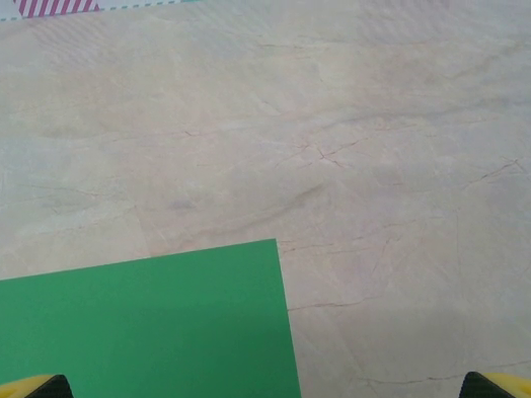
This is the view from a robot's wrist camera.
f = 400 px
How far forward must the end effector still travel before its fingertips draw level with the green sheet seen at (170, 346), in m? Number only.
0.064

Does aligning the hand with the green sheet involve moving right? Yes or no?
No.

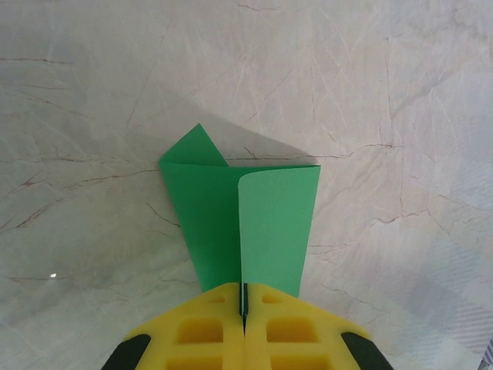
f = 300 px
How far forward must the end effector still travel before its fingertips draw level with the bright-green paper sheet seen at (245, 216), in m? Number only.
0.040

